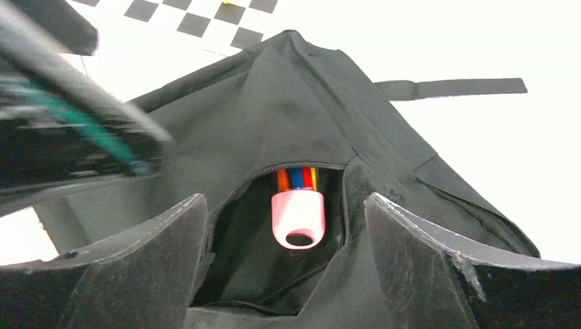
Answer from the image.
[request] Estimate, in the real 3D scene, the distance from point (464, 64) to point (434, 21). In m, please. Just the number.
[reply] 0.08
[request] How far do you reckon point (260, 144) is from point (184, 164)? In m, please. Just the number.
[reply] 0.07
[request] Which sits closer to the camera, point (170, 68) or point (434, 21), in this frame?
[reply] point (170, 68)
